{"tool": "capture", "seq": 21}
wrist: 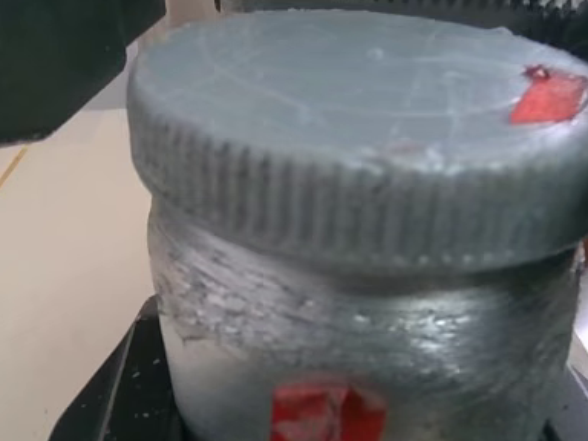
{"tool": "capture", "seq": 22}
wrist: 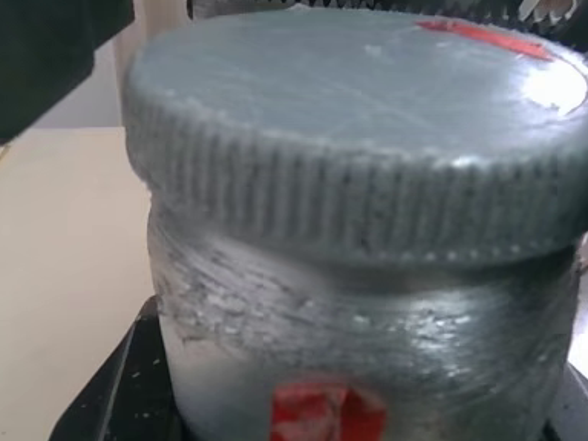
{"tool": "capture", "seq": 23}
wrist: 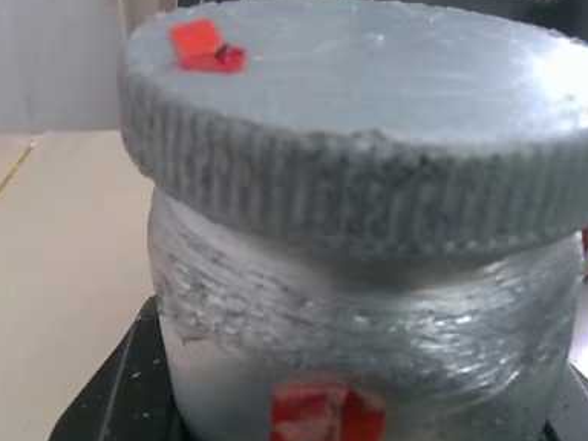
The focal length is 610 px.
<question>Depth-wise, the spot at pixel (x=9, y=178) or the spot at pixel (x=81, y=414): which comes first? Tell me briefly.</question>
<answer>the spot at pixel (x=81, y=414)</answer>
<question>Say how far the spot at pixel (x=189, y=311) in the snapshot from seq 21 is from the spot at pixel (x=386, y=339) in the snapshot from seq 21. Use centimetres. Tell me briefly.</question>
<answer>Around 1.8 cm, point to point.</answer>
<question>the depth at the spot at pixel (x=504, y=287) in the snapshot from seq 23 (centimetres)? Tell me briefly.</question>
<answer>It's about 5.5 cm away.</answer>
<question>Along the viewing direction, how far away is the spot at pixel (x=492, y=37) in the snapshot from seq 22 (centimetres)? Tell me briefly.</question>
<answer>Approximately 7.3 cm.</answer>
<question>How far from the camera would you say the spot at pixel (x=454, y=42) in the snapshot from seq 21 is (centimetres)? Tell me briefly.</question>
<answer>That's 6.7 cm.</answer>
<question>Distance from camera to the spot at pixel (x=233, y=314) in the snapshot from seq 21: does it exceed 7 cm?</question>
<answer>No.</answer>
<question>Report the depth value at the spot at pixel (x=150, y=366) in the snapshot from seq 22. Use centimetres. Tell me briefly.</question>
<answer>About 6.8 cm from the camera.</answer>
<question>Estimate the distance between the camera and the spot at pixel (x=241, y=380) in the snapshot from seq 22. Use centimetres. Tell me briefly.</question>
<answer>5.5 cm, roughly.</answer>
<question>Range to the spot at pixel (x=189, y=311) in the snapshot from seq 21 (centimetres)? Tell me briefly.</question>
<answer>Around 5.6 cm.</answer>
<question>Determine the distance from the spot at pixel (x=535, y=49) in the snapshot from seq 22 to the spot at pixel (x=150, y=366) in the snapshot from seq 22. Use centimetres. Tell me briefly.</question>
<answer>Best guess: 5.6 cm.</answer>
